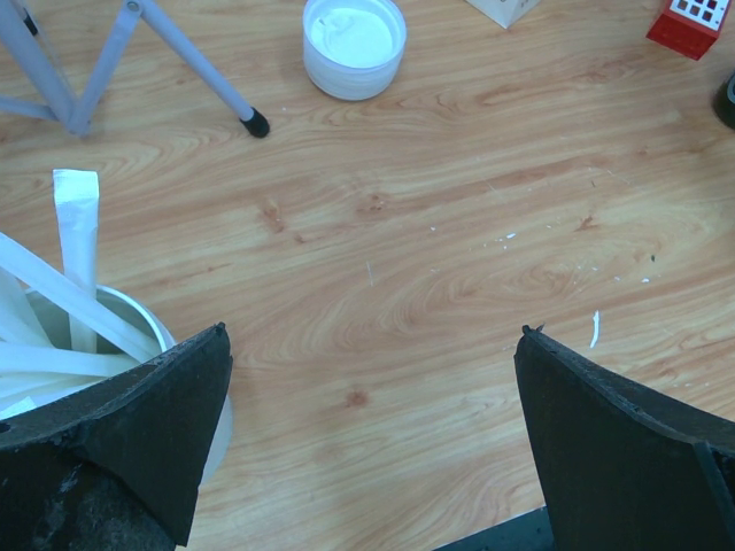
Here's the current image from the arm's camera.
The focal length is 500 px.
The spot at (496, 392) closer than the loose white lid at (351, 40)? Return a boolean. True
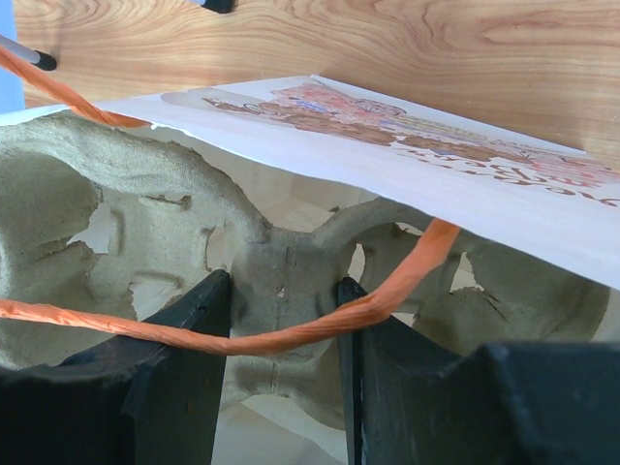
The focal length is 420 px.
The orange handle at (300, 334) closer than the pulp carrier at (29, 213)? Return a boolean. True
